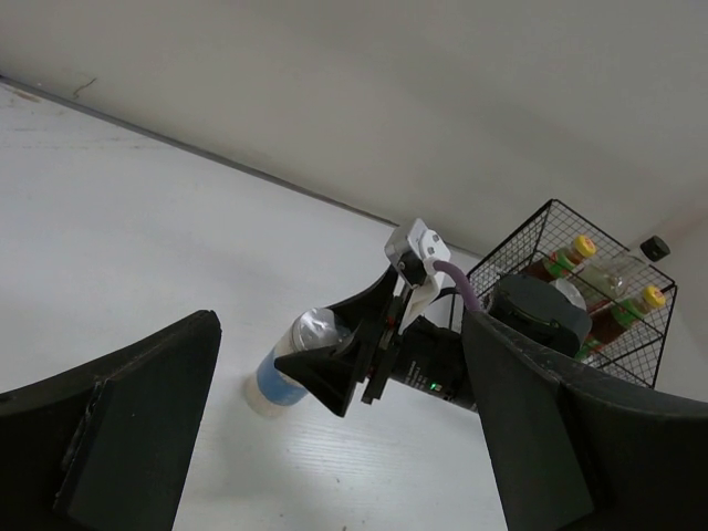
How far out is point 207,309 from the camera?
1.676 feet

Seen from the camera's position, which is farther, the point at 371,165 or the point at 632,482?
the point at 371,165

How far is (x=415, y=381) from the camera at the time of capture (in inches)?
13.52

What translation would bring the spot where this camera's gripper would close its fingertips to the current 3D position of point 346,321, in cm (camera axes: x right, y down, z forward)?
(-0.4, 3.0, 26.0)

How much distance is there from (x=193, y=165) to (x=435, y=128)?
14.56 inches

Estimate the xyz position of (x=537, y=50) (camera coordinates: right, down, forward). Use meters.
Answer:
(0.245, -0.302, 0.583)

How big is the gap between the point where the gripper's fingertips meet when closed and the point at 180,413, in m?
0.058

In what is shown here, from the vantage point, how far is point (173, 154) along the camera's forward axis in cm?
62.6

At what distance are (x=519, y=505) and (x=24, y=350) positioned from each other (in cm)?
45.5

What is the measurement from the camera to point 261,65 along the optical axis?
578 millimetres

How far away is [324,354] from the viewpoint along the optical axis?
34.4 cm

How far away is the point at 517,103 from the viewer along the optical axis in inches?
25.33

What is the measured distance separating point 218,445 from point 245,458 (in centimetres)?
3.0

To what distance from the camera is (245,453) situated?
43.8 centimetres

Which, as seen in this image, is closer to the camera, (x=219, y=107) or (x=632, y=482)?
(x=632, y=482)

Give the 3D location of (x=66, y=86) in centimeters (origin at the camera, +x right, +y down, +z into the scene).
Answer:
(-39.6, -25.3, 58.5)

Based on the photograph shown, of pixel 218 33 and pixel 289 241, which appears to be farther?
pixel 289 241

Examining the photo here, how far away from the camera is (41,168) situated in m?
0.511

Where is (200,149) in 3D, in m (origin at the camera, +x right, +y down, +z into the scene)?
(-0.241, -0.189, 0.666)

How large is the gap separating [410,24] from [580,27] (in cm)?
22.5

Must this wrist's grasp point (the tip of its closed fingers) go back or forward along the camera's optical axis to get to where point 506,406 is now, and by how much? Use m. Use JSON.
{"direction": "back", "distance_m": 0.041}

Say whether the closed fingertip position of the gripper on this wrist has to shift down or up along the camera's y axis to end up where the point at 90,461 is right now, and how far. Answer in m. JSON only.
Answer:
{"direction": "down", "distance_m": 0.017}

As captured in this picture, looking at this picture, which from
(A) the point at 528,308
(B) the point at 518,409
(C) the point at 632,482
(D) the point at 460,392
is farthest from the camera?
(D) the point at 460,392

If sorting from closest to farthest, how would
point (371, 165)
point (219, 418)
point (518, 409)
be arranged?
point (518, 409) → point (219, 418) → point (371, 165)

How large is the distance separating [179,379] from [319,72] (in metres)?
0.564

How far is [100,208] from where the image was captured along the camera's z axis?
517mm

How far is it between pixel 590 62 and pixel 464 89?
0.176 meters
